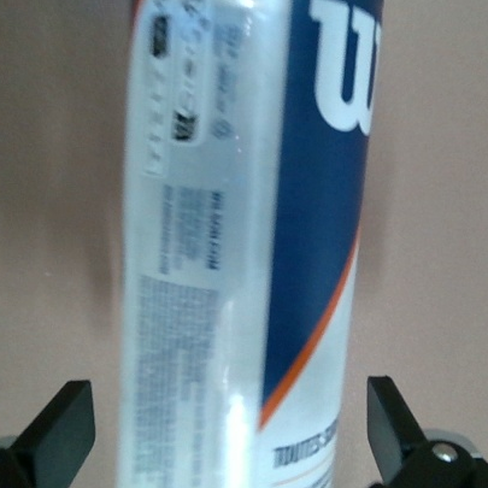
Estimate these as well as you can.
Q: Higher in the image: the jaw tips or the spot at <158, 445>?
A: the jaw tips
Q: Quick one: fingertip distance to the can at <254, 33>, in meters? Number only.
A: 0.118
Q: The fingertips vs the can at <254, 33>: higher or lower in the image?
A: lower
